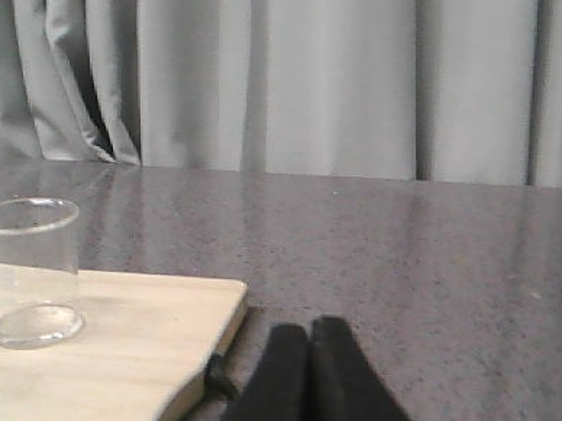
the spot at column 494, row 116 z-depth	690 millimetres
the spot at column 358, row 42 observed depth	687 millimetres
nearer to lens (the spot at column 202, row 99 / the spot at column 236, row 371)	the spot at column 236, row 371
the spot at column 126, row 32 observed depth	728 millimetres
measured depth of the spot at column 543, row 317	413 millimetres
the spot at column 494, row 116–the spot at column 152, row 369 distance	481 millimetres
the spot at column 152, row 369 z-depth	327 millimetres
